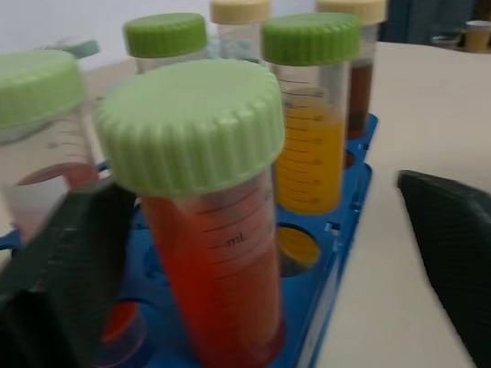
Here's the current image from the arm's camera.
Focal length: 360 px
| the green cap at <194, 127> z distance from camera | 6 cm. |
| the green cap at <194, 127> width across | 3 cm. |
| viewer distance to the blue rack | 11 cm. |
